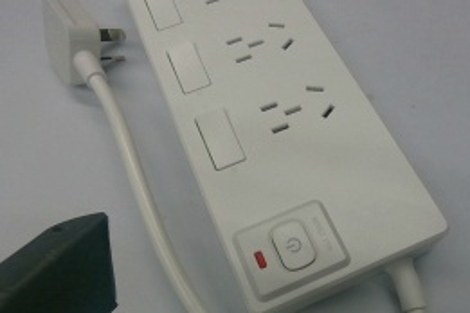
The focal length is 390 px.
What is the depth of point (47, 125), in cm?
20.8
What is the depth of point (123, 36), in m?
0.21
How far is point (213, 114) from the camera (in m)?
0.17
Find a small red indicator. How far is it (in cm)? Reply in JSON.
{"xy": [256, 254], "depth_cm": 14.8}
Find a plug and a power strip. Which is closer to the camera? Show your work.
Plug: at (74, 35), depth: about 18.8 cm
Power strip: at (323, 209), depth: about 15.4 cm
Depths: 15.4 < 18.8
Closer: power strip
